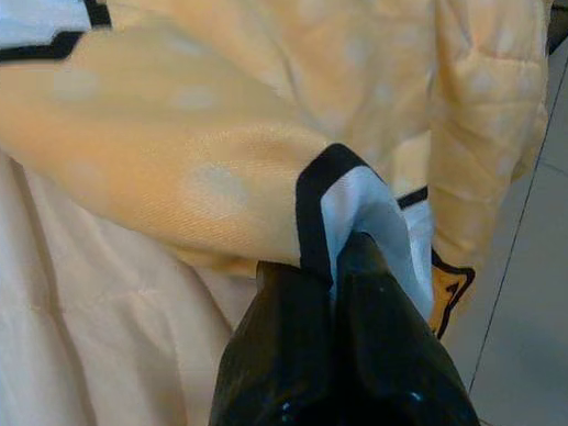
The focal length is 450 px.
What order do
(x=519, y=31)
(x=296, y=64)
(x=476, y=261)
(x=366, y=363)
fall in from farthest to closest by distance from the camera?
(x=476, y=261) → (x=519, y=31) → (x=296, y=64) → (x=366, y=363)

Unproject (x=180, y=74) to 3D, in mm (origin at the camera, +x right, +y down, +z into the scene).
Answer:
(-23, -31, 99)

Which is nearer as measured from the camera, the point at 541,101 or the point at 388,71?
the point at 388,71

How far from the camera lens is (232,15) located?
0.14 metres

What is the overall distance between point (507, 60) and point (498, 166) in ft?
0.19

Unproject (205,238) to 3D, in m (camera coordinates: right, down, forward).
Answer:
(-0.013, 0.004, 0.075)

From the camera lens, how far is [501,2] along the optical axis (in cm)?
21.9

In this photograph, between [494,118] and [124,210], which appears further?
[494,118]

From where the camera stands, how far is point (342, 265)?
0.07 metres

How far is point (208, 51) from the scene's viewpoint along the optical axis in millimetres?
115

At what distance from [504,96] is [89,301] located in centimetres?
21.8

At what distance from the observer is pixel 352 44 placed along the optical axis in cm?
17.0

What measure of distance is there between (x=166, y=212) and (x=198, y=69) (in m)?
0.04

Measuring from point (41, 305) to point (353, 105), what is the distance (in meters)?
0.13

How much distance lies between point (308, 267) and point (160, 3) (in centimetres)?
10.0

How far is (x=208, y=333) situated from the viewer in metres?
0.12

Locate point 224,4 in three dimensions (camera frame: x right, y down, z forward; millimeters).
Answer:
(-18, -64, 137)

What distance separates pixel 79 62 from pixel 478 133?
207mm

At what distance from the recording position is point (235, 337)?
67mm

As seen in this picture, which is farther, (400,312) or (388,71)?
(388,71)

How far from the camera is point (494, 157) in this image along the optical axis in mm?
248

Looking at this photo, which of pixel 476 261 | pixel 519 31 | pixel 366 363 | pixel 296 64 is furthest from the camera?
pixel 476 261

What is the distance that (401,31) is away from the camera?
186 mm
